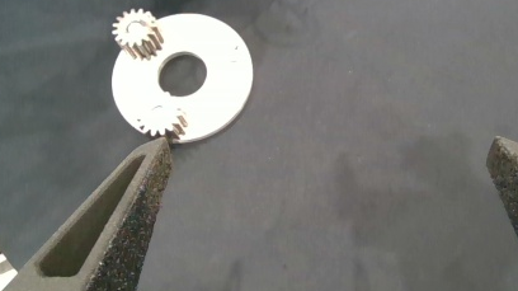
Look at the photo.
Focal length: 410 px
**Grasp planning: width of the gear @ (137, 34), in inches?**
About 1.5 inches across.

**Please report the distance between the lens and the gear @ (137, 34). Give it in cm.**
Approximately 38.9 centimetres.

